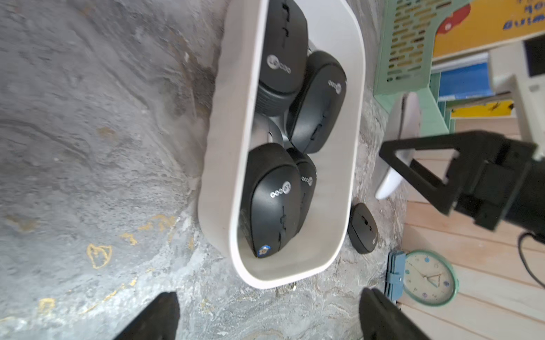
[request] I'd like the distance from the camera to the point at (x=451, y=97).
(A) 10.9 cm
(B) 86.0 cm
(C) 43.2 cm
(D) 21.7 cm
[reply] C
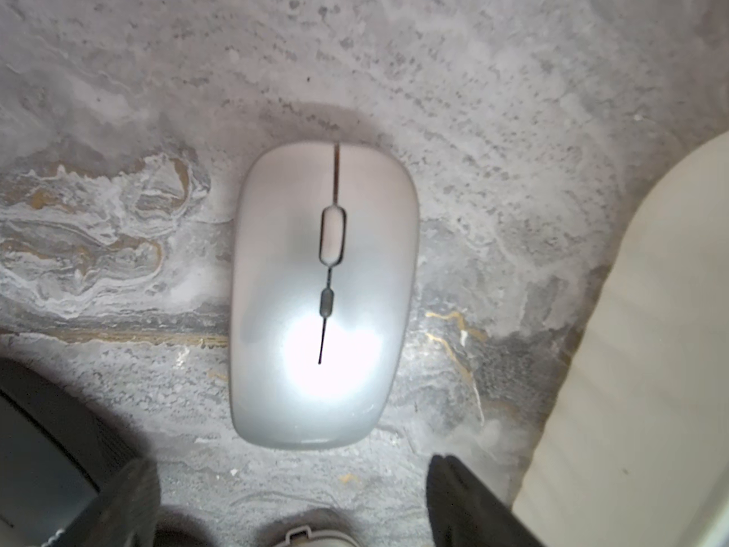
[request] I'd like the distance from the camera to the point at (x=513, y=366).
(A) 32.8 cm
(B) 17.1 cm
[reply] B
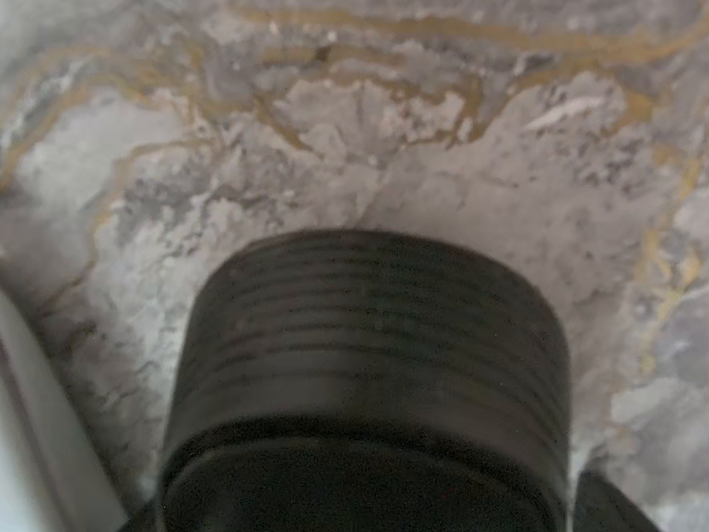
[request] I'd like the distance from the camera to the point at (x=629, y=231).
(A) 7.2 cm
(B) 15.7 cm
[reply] A
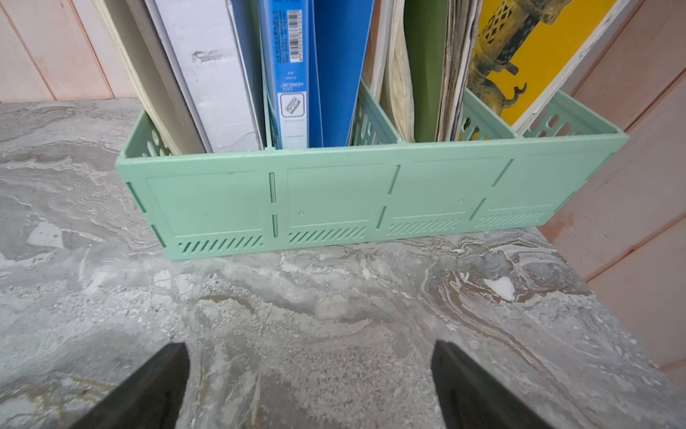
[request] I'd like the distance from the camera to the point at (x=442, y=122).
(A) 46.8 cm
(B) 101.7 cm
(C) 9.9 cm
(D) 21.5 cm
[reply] D
